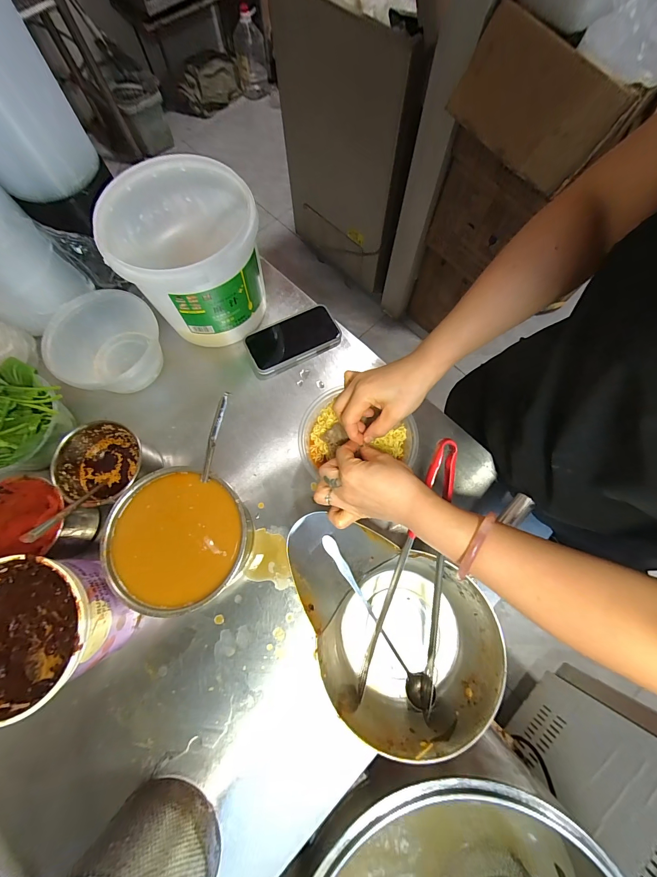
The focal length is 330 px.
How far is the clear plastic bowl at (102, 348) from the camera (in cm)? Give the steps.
Opposite edges: (40, 344), (160, 343)
True size parallel to the image plane ≈ 20.0 cm
Apparent size = √((160 - 40)² + (344 - 343)²) = 120 px
Distance = focal length · true size / apparent size = 330 · 20.0 / 120 = 55.0 cm
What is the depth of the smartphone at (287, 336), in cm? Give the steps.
Opposite edges: (251, 360), (335, 323)
True size parallel to the image plane ≈ 16.5 cm
Apparent size = √((335 - 251)² + (360 - 323)²) = 92 px
Distance = focal length · true size / apparent size = 330 · 16.5 / 92 = 59.2 cm
